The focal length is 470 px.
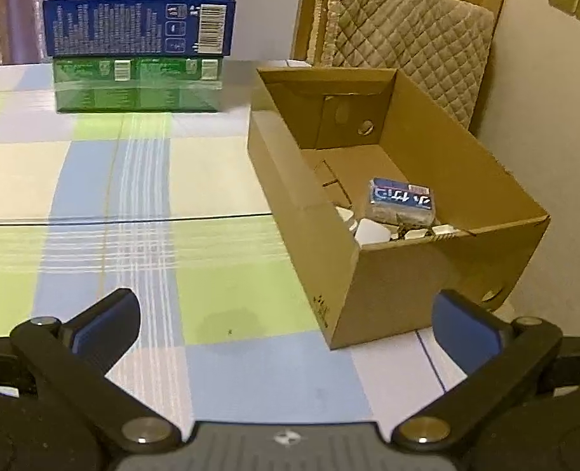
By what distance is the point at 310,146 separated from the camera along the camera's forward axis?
670 mm

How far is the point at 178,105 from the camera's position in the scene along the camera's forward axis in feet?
2.281

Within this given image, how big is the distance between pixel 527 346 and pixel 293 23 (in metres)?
0.911

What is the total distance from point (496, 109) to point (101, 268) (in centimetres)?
96.1

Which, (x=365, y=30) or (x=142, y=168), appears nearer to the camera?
(x=142, y=168)

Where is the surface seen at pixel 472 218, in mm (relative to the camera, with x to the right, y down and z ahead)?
(212, -17, 523)

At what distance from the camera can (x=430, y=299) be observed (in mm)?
421

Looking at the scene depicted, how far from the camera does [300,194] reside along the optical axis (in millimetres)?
445

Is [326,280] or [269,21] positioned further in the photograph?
[269,21]

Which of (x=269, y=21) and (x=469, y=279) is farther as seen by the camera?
(x=269, y=21)

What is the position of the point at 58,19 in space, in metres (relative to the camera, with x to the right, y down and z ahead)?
(-0.326, -0.293, 0.558)

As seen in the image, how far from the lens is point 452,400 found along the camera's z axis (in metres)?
0.070

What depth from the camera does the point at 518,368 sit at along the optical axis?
0.254 ft

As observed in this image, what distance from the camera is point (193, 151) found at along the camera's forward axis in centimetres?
63.7

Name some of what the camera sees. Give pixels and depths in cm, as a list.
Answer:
- checked tablecloth (13, 208): 49.8 cm

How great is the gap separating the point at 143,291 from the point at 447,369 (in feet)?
0.987

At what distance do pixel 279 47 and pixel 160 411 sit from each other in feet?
2.788

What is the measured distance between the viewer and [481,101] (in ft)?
3.563
